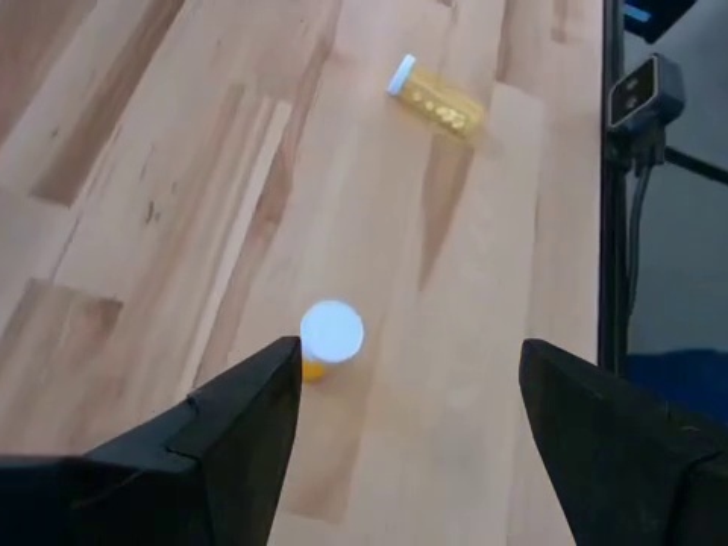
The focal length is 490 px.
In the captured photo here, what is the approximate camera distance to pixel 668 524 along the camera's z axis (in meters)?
0.061

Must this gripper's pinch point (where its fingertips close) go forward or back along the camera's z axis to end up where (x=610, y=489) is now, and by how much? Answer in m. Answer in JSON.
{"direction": "back", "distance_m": 0.037}

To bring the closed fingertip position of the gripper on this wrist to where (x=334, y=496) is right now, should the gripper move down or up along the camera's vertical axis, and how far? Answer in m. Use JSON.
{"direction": "down", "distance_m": 0.090}

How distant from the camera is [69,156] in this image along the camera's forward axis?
0.267 metres

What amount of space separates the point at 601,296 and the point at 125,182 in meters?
0.302

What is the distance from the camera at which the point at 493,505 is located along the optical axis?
260mm

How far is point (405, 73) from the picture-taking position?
0.327 m

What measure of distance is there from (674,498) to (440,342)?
0.226 meters

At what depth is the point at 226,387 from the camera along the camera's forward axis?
80 millimetres

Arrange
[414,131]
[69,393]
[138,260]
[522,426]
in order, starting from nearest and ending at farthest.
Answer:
[69,393] → [138,260] → [522,426] → [414,131]

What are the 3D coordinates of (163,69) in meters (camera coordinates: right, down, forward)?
(-0.122, -0.124, 0.301)

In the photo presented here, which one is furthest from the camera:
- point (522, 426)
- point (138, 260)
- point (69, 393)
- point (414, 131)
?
point (414, 131)

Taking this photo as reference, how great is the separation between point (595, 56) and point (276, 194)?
313mm

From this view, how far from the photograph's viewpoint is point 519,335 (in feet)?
0.984

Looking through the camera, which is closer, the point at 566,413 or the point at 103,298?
the point at 566,413

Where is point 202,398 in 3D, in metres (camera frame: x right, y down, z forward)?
(-0.025, 0.019, 0.076)

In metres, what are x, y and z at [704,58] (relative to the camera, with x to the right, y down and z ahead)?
(1.381, -0.871, 1.942)

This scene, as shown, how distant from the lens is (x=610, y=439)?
72mm

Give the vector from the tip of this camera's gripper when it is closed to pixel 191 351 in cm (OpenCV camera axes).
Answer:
(-9.9, 1.9, 13.9)

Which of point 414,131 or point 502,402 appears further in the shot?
point 414,131

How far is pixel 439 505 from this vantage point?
0.828ft

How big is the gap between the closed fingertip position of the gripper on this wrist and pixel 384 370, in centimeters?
16.5

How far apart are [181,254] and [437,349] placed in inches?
5.95

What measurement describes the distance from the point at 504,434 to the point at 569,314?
93 mm

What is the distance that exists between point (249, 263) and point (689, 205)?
1779 mm

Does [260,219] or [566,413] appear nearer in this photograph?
[566,413]

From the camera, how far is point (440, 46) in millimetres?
372
